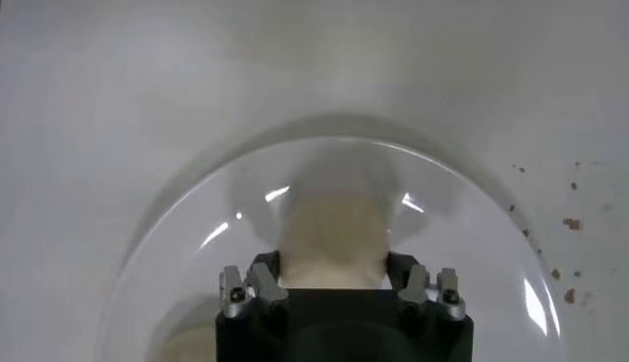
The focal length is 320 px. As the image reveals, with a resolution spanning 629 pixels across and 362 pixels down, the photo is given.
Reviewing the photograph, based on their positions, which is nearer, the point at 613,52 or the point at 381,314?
the point at 381,314

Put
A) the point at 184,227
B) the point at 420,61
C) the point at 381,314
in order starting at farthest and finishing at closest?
the point at 420,61, the point at 184,227, the point at 381,314

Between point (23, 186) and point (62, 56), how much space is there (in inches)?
3.96

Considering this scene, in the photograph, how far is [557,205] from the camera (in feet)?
0.823

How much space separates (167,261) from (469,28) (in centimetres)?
28.8

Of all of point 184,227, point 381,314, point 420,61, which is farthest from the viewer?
point 420,61

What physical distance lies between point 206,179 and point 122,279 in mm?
89

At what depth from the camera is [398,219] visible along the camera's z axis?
23.9 cm

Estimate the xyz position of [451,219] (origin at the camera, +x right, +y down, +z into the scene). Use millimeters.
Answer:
(99, 28, 237)

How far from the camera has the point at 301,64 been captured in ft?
0.811

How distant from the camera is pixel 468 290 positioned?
0.241m

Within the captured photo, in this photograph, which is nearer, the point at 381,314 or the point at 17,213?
the point at 381,314

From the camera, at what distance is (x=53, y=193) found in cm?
23.5

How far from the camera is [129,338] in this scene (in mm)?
221

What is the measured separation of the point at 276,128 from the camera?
0.802 ft

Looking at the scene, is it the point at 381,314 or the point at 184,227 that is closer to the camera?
the point at 381,314

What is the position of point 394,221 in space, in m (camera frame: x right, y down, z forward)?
(0.057, 0.029, 0.239)

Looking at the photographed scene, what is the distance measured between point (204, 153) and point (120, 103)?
74 millimetres

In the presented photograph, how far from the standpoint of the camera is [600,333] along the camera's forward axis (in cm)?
24.9

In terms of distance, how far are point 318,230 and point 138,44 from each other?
0.195 metres

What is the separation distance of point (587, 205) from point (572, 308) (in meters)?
0.081

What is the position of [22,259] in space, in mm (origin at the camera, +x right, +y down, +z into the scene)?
(-215, 56, 232)

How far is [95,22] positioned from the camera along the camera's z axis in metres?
0.242
